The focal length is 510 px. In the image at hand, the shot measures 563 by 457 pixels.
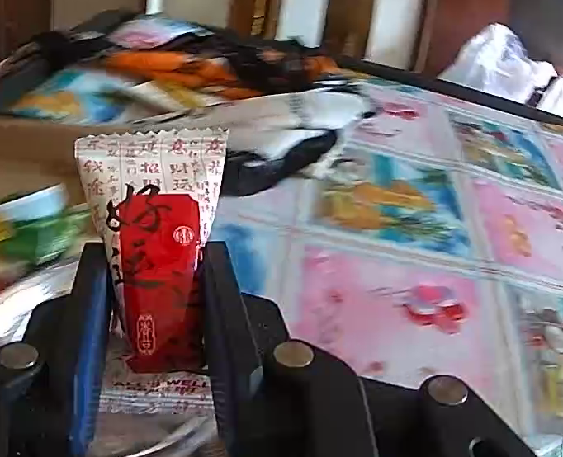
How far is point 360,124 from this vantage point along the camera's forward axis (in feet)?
1.61

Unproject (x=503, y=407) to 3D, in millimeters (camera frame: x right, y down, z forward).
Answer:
(131, 106, 261)

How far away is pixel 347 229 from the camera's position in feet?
1.18

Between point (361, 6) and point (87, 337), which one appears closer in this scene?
point (87, 337)

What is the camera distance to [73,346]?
8.1 cm

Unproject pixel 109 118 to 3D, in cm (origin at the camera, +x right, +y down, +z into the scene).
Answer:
(-14.3, -9.1, 40.0)

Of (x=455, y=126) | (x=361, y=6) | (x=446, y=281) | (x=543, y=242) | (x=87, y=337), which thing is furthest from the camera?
(x=361, y=6)

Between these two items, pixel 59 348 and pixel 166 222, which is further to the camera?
pixel 166 222

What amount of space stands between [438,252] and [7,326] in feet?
0.96

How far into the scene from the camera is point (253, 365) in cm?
8.4

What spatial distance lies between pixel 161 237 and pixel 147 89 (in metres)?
0.36

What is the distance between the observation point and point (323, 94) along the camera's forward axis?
0.42 metres

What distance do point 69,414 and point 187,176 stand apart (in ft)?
0.22

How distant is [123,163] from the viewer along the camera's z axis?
0.386ft

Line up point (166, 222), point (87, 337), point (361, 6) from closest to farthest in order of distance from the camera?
point (87, 337) < point (166, 222) < point (361, 6)

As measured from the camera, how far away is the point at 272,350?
86mm

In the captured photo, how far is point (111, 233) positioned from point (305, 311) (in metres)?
0.19

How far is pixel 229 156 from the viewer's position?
0.35 m

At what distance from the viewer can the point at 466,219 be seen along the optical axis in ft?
1.31

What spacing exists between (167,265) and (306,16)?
5.050 ft

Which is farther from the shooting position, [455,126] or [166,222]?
[455,126]

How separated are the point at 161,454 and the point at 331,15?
1056 millimetres

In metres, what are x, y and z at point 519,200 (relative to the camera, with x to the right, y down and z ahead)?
(0.228, -0.016, 0.445)
